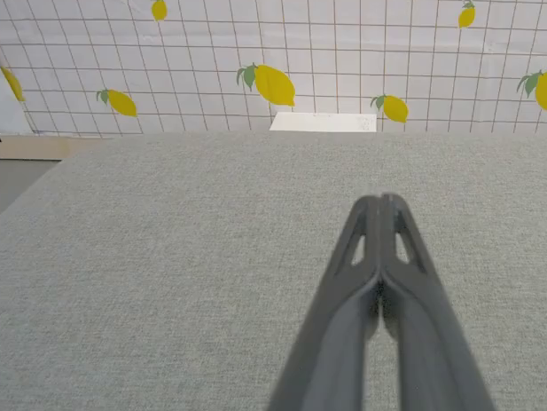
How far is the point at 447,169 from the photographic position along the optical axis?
0.336 m

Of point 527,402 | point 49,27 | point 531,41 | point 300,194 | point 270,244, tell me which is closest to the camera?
point 527,402

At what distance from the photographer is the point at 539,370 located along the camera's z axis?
7.65 inches

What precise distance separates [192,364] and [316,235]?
10.7 centimetres

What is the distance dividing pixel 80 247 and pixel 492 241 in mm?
272

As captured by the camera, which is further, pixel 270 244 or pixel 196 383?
pixel 270 244

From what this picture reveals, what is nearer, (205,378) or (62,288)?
(205,378)

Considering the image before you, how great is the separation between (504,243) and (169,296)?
206mm

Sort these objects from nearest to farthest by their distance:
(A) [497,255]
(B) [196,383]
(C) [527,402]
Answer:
(C) [527,402] → (B) [196,383] → (A) [497,255]

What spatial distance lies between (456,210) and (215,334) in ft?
0.577

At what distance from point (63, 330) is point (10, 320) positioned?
0.123ft

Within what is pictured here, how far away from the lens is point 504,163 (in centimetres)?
33.4

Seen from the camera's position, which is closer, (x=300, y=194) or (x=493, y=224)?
(x=493, y=224)

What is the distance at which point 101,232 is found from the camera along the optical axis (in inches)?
13.11

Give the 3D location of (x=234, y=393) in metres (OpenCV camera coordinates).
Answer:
(-0.017, 0.087, 0.216)

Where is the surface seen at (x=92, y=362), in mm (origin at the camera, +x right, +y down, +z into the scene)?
(-89, 78, 245)

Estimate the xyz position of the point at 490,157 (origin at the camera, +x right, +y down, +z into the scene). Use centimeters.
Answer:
(18.2, -4.0, 34.3)

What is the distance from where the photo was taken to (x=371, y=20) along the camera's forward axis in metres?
0.758

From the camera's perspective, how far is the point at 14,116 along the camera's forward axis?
1.039m

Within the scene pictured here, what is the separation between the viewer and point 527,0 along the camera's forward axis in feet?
2.204

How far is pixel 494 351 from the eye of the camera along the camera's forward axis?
0.675ft

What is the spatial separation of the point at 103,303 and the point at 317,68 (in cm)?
66.9

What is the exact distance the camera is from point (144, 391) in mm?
226
